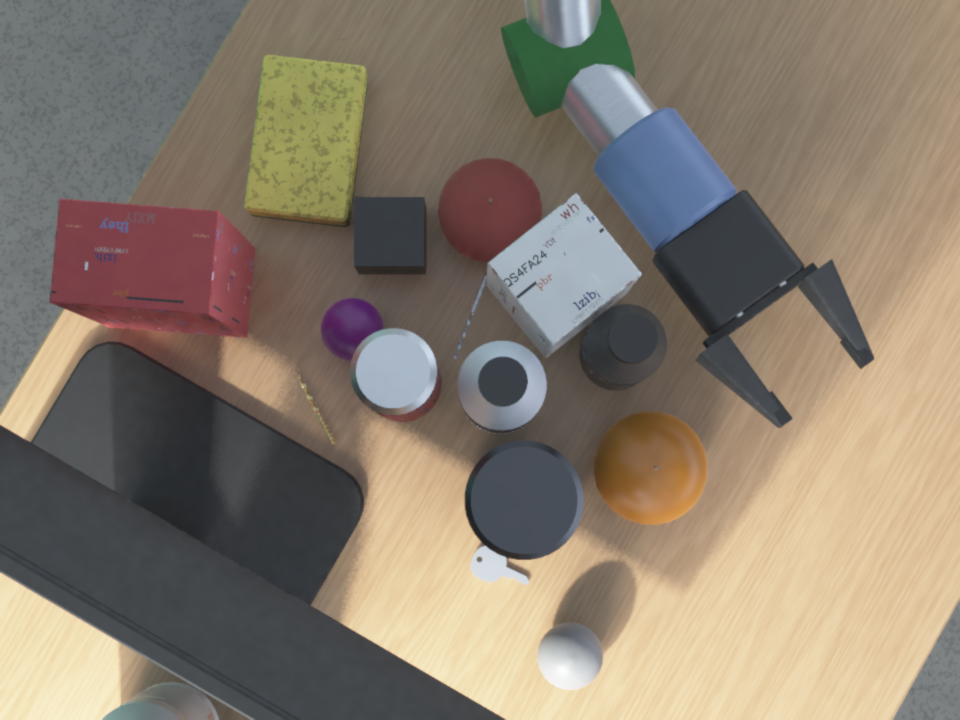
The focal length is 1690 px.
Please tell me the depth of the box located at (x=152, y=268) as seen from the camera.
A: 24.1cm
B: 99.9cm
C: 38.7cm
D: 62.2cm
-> B
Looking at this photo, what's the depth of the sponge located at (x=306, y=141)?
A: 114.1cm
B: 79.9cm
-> A
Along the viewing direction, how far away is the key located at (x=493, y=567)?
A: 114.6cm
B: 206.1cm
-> A
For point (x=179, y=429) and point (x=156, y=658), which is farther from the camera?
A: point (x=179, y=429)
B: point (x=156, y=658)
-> A
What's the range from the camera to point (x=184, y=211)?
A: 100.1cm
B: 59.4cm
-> A
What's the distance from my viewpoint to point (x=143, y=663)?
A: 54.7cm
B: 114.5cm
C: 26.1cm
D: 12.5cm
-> B
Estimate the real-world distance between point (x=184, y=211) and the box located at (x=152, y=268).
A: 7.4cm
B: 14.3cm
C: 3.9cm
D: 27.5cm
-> C
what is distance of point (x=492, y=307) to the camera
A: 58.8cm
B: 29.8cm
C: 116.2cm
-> C
